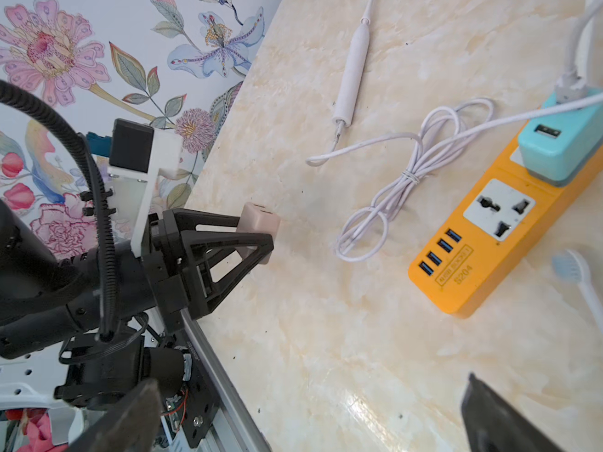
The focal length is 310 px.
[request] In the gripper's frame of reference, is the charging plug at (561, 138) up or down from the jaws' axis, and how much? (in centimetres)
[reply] 5 cm up
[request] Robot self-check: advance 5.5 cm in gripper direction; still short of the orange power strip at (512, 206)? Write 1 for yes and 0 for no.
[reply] 1
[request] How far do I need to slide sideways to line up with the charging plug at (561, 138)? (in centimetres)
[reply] 14 cm to the right
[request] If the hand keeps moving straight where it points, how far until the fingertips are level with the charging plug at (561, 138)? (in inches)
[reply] 4 in
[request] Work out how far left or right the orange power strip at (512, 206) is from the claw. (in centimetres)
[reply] 14 cm to the right
